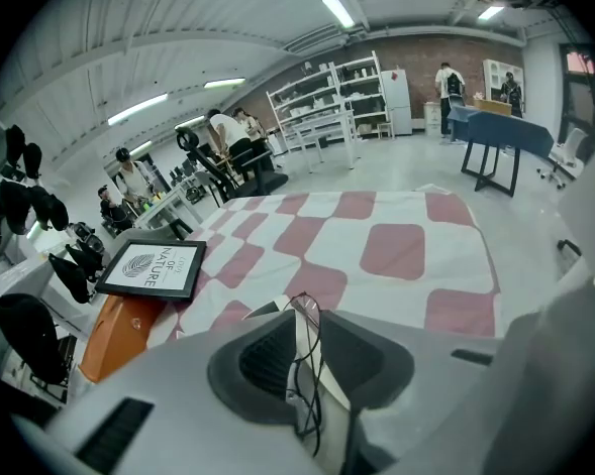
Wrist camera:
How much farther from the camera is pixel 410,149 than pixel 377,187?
Around 54 cm, I think.
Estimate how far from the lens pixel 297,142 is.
It's about 413 cm away.
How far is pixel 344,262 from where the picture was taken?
It's about 18 cm away.
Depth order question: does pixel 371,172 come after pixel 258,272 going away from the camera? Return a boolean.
True
